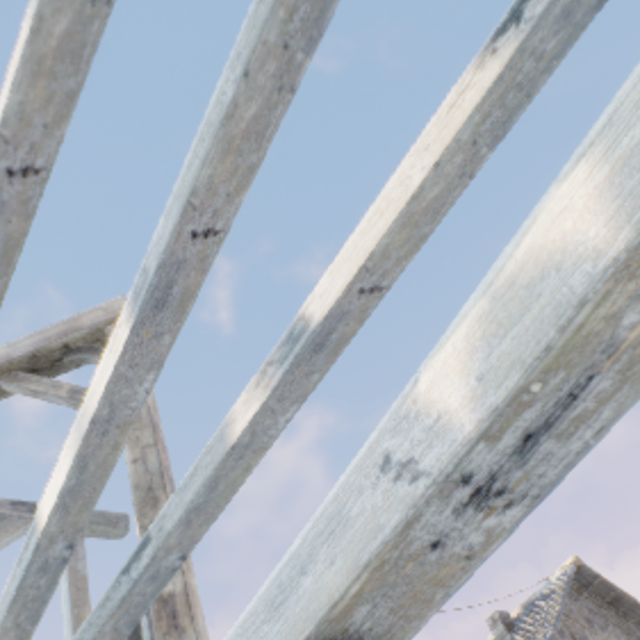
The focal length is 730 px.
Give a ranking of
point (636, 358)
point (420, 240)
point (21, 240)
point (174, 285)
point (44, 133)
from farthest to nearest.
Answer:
point (636, 358) > point (420, 240) > point (174, 285) > point (21, 240) > point (44, 133)

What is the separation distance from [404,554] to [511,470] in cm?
24

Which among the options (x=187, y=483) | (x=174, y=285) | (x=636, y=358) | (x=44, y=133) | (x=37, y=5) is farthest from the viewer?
(x=187, y=483)

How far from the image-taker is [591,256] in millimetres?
1048

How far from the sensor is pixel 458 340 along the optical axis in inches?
48.2

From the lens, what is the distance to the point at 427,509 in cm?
121

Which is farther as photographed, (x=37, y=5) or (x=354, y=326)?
(x=354, y=326)

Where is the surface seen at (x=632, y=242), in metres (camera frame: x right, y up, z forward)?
(0.41, 0.09, 1.00)

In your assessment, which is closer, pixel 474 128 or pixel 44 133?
pixel 44 133

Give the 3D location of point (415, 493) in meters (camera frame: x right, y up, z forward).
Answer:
(0.16, -0.30, 1.21)

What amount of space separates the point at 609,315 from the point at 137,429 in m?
3.12

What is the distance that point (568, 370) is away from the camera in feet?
3.64

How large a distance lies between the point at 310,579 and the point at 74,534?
477 mm

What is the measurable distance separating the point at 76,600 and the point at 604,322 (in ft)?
7.84

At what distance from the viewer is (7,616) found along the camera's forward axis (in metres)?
1.24

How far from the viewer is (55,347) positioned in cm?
453

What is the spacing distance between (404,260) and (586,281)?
25 cm

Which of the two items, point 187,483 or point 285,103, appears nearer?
point 285,103

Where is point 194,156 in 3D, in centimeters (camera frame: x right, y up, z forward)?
(-16, 19, 92)

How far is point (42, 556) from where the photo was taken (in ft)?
3.87

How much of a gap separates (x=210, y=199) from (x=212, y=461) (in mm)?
481

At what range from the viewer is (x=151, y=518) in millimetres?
3319

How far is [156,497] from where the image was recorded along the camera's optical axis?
3.41 m
